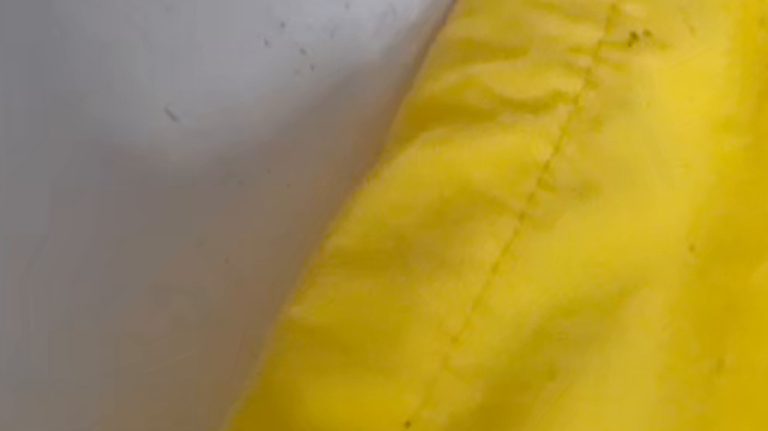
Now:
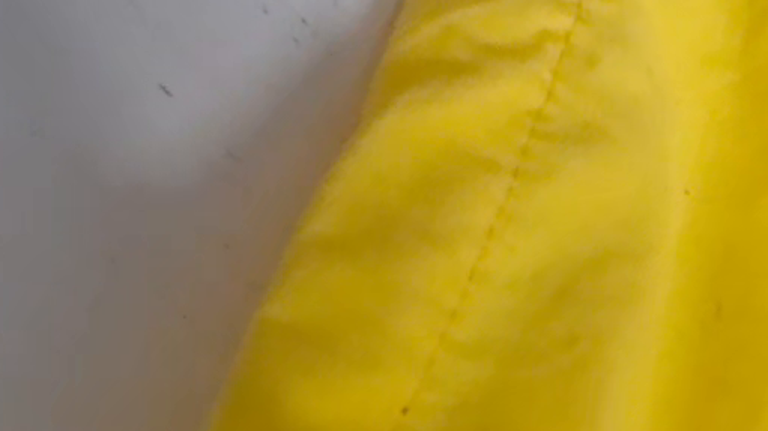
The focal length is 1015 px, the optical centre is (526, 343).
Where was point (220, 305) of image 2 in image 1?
[216, 316]
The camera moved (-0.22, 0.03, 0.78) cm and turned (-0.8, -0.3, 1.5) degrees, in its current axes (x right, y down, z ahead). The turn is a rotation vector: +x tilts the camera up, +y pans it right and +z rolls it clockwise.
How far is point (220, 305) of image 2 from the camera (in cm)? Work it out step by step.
Match in image 1: (216, 316)
Lens distortion: small
With the camera's turn undone = (216, 316) rotated by (0.8, 0.3, -1.5) degrees = (221, 310)
Parallax in y = 310 − 305 = 5 px, too small to triangulate
Depth by eye ≈ 12.8 cm
